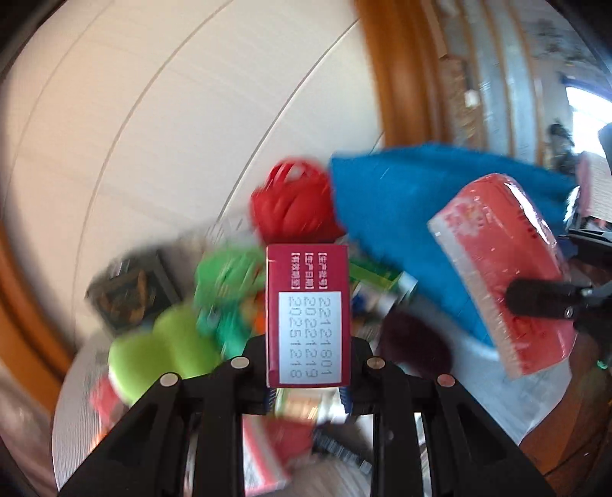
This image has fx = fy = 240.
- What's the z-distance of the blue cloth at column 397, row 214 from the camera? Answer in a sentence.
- The distance between the lens and the blue cloth at column 397, row 214 is 41.6 centimetres.
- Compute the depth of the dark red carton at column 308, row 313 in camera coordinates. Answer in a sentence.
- The picture puts the dark red carton at column 308, row 313 at a depth of 6.3 centimetres.
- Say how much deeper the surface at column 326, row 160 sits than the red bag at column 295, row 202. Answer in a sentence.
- How much farther the surface at column 326, row 160 is than the red bag at column 295, row 202 from the camera: 16.6 centimetres.
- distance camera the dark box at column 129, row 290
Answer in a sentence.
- The dark box at column 129, row 290 appears at a camera distance of 50.8 centimetres.
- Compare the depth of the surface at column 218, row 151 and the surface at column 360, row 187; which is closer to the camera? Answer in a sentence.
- Checking the surface at column 218, row 151 against the surface at column 360, row 187, the one with less depth is the surface at column 360, row 187.
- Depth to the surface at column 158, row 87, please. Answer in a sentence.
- The distance from the camera to the surface at column 158, row 87 is 44.2 centimetres.
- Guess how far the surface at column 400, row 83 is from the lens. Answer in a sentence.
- Measured from the camera, the surface at column 400, row 83 is 70.5 centimetres away.
